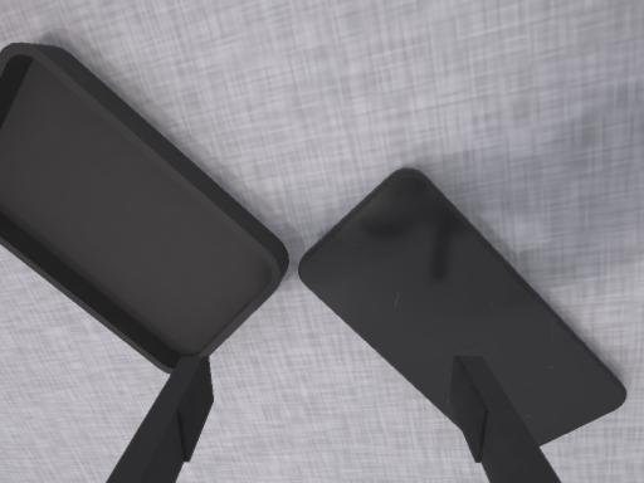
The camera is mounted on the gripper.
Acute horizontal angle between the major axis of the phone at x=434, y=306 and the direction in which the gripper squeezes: 45°
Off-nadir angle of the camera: 24°
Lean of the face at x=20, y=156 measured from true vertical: 90°
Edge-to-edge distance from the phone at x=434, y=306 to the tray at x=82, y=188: 0.6 cm
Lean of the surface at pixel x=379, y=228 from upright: 90°
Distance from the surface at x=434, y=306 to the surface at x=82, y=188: 16.7 cm
